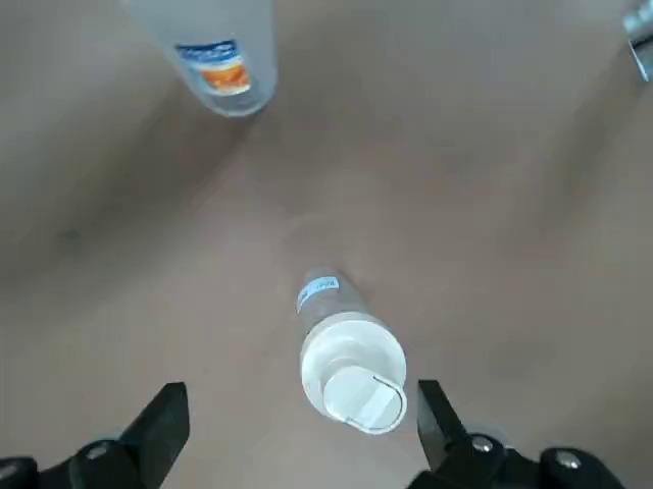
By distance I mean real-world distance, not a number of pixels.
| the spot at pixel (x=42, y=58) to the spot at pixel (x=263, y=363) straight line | 390 millimeters |
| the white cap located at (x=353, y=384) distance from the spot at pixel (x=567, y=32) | 474 millimeters |
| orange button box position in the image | No orange button box in this image |
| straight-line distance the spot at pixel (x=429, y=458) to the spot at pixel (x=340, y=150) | 353 millimeters |
